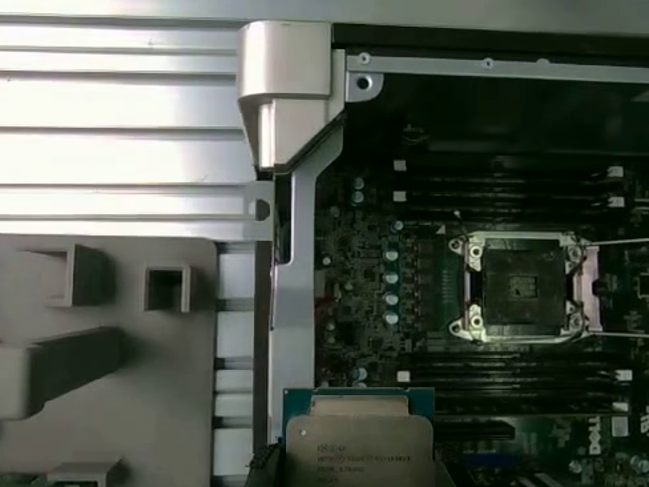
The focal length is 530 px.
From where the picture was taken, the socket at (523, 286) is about 35.7 centimeters away.
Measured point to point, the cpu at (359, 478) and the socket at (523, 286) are 24.5 centimeters apart.
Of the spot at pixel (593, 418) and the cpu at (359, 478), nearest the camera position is the cpu at (359, 478).
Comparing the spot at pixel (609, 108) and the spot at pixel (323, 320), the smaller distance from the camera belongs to the spot at pixel (609, 108).
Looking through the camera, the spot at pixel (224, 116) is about 37.2 centimeters away.
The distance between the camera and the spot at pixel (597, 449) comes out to 35.1 centimeters.
